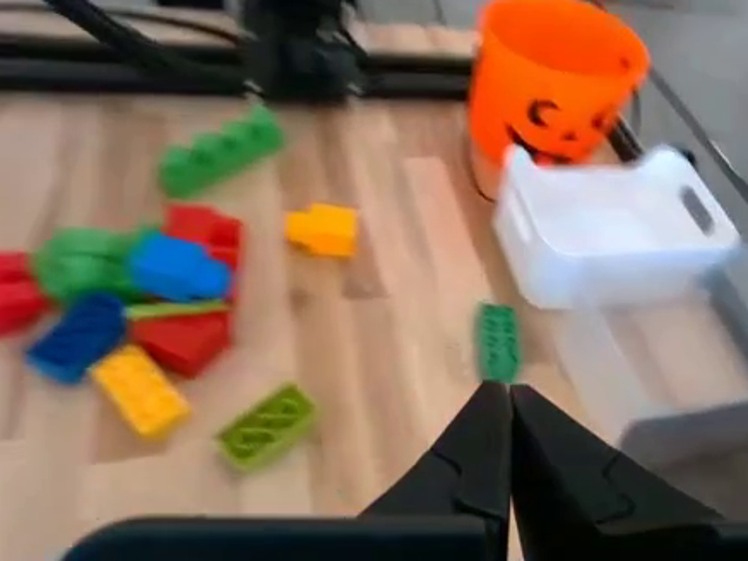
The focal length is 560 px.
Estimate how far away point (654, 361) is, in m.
0.494
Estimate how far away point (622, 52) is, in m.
0.583
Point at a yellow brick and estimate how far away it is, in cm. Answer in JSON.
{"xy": [144, 395], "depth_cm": 36.5}
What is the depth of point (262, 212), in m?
0.511
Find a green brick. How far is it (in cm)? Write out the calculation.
Position in the image: (274, 425)
Endpoints: (226, 459), (309, 399)
Apparent size = sqrt((309 - 226)^2 + (459 - 399)^2) = 102 px
Real size: about 6.5 cm
Depth = focal length * real size / apparent size = 560 * 6.5 / 102 = 35.7 cm
